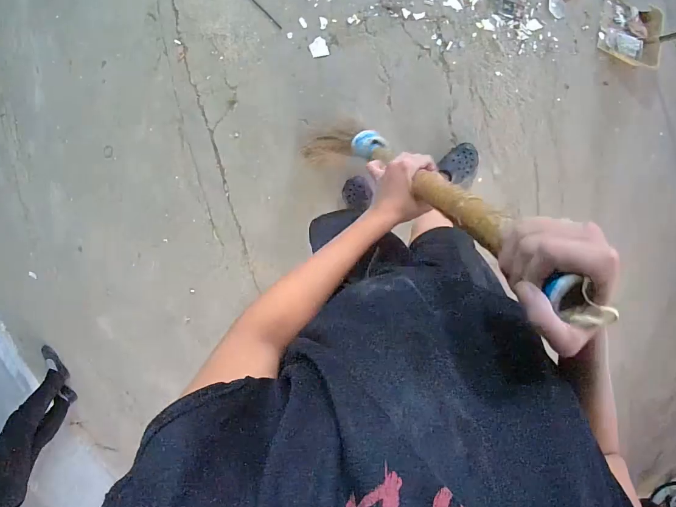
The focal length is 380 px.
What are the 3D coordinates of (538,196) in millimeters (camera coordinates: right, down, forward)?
(673, -206, 1127)

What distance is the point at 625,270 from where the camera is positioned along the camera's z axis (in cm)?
119.6

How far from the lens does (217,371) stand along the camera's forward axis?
287 mm

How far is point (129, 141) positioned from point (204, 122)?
13.67 inches

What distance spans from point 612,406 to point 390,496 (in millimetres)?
257

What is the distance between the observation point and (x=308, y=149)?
3.850 ft

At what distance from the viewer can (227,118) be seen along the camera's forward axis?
1.166 m

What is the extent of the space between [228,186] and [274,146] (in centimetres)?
21.7

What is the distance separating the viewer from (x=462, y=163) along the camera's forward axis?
3.572 feet

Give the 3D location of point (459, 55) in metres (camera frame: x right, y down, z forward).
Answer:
(0.366, -0.626, 1.004)

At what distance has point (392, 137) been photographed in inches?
44.77

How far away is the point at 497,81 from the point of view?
3.346ft

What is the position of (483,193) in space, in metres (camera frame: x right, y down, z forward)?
(0.470, -0.202, 1.148)

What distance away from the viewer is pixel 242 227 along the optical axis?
1.287m

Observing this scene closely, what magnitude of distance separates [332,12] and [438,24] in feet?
1.069

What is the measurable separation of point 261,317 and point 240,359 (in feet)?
0.153

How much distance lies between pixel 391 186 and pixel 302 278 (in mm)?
169

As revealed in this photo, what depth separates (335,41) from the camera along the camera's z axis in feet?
3.388
